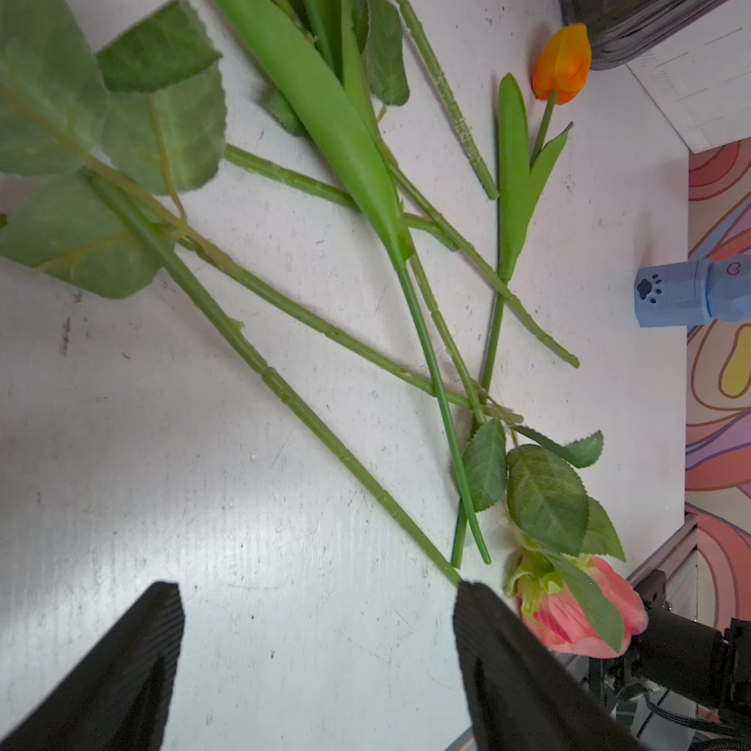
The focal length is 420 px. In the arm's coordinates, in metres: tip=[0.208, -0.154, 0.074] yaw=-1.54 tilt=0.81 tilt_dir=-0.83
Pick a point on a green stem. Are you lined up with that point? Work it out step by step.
Green stem: at (448, 100)
Spot straight below the gripper: (200, 528)
Error right in the image ≈ 0.129 m
Error up in the image ≈ 0.184 m
Image right, in the arm's axes = (cos(yaw), sin(yaw)) = (cos(-1.54), sin(-1.54)) = (0.031, -1.000)
Image up, in the arm's axes = (-sin(yaw), cos(yaw)) = (1.000, 0.031)
Move = error right · image right + error up · image up = 0.129 · (0.031, -1.000) + 0.184 · (1.000, 0.031) = (0.188, -0.123) m
Goal = tip + move = (0.208, -0.154) + (0.188, -0.123) = (0.396, -0.277) m
Length of the move = √(0.188² + (-0.123)²) = 0.225 m
Lined up (within 0.02 m)? 0.225 ≥ 0.02, so no
